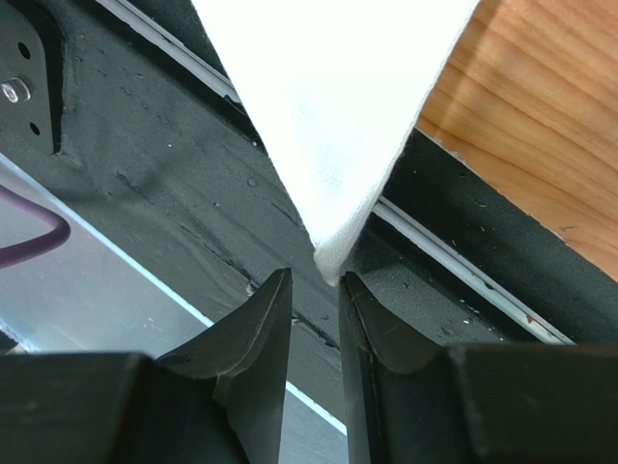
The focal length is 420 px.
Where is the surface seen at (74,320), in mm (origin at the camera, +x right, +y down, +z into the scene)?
(-194, 73, 347)

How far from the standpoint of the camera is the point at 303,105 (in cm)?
10.7

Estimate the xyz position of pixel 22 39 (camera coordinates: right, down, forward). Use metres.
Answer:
(-0.108, -0.073, 0.157)

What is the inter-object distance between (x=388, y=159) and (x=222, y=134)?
6.8 cm

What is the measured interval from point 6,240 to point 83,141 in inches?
7.42

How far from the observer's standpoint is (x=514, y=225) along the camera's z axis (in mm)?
128

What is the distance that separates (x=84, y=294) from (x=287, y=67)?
0.864ft

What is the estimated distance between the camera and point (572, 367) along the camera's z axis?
0.106 ft

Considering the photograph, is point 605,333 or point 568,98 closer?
point 568,98

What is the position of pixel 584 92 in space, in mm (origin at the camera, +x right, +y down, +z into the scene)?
(60, -30, 88)

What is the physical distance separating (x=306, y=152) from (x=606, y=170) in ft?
0.24

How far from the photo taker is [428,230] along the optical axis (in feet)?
0.47

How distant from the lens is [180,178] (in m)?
0.17

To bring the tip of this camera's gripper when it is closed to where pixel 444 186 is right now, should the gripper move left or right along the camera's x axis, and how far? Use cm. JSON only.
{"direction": "right", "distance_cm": 4.1}

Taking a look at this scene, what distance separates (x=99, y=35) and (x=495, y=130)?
137mm

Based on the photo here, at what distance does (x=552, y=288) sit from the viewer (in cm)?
13.9

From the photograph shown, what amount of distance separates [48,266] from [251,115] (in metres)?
0.26

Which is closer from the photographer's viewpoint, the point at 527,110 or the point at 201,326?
the point at 527,110

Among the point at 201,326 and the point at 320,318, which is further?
the point at 201,326

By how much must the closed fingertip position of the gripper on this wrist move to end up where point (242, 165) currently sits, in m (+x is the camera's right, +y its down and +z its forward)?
(-0.025, -0.040, 0.000)

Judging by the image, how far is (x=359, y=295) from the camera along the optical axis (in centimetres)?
11.2

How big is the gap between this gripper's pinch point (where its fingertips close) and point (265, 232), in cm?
2.9

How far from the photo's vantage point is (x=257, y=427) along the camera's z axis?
0.230 ft

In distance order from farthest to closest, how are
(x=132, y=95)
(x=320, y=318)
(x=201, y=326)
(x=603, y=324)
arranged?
(x=201, y=326) → (x=320, y=318) → (x=132, y=95) → (x=603, y=324)

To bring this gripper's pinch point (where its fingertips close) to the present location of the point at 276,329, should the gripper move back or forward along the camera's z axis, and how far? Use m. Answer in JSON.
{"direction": "back", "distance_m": 0.049}

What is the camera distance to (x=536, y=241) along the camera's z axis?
129mm

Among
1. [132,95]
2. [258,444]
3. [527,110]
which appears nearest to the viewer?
[258,444]
